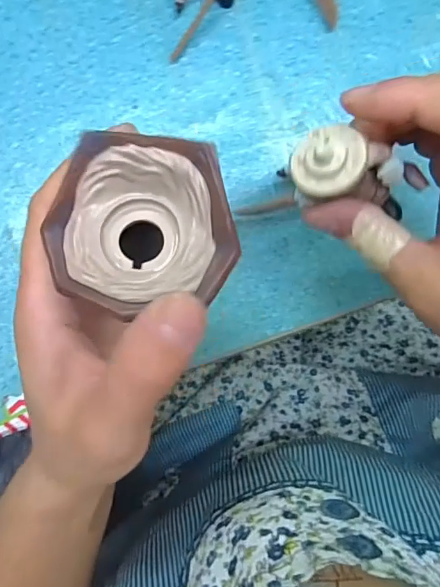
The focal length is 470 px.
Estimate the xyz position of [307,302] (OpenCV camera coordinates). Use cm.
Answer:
(4.9, 0.4, 26.8)

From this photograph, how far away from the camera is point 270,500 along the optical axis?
0.226m

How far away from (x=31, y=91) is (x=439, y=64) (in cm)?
22.4

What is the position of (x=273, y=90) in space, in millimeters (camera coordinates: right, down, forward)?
(29, -112, 253)

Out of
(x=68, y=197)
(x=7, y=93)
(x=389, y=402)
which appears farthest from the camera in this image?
(x=389, y=402)

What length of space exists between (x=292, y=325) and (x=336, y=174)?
0.385ft

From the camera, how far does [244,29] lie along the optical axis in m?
0.247

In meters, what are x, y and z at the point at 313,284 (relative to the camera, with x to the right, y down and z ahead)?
(0.052, -0.006, 0.267)

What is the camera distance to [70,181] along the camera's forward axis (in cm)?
15.5

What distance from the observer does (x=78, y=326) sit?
0.165 metres

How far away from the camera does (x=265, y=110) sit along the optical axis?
0.834 feet

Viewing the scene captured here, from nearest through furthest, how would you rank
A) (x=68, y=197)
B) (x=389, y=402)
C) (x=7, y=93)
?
(x=68, y=197) < (x=7, y=93) < (x=389, y=402)

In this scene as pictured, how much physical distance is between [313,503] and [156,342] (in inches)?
5.10

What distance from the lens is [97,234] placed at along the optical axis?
0.516ft

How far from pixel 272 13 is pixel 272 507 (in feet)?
0.818

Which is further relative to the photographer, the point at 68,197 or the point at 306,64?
the point at 306,64

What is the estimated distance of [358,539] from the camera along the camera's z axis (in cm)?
19.5

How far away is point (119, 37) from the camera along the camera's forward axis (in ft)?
0.795

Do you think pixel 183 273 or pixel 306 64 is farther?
pixel 306 64

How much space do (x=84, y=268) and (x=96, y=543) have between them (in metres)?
0.177

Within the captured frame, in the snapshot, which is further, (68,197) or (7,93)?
(7,93)

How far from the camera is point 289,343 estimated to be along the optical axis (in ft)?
1.506

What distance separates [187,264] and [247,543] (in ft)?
0.396
